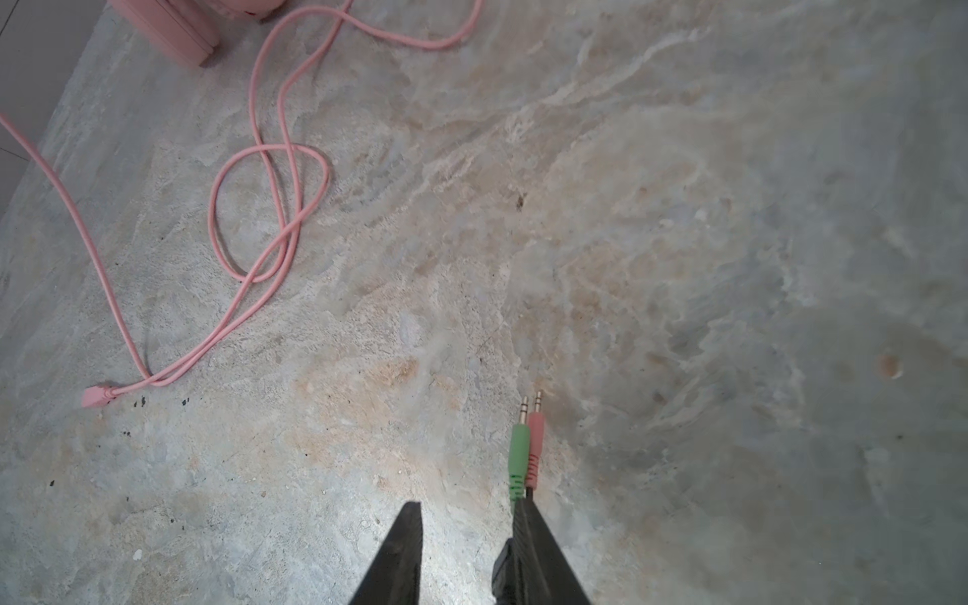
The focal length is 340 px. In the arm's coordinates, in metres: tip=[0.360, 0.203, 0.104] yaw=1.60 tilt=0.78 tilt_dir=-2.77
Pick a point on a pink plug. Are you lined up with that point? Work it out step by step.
Pink plug: pixel (532, 482)
Going straight down, the gripper lands at: (507, 481)
Error right in the image: about 0.011 m
Error up in the image: about 0.000 m
Image right, in the arm's axes = (cos(yaw), sin(yaw)) = (cos(1.60), sin(1.60)) = (-0.029, 1.000)
Image up, in the arm's axes = (-sin(yaw), cos(yaw)) = (-1.000, -0.029)
Move = error right * image right + error up * image up = 0.011 * (-0.029, 1.000) + 0.000 * (-1.000, -0.029) = (0.000, 0.011) m
Goal = tip + move = (0.360, 0.203) + (0.000, 0.011) = (0.360, 0.214) m
Length of the move = sqrt(0.000^2 + 0.011^2) = 0.011 m
Lined up (within 0.02 m)? 0.011 < 0.02, so yes
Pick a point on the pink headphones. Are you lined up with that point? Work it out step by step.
Pink headphones: pixel (176, 23)
Going straight down, the gripper lands at: (507, 481)
Error right in the image: about -0.255 m
Error up in the image: about 0.320 m
Image right, in the arm's axes = (cos(yaw), sin(yaw)) = (cos(1.60), sin(1.60)) = (-0.029, 1.000)
Image up, in the arm's axes = (-sin(yaw), cos(yaw)) = (-1.000, -0.029)
Move = error right * image right + error up * image up = -0.255 * (-0.029, 1.000) + 0.320 * (-1.000, -0.029) = (-0.313, -0.264) m
Goal = tip + move = (0.360, 0.203) + (-0.313, -0.264) = (0.047, -0.061) m
Length of the move = sqrt((-0.313)^2 + (-0.264)^2) = 0.409 m
Lined up (within 0.02 m)? 0.409 >= 0.02, so no
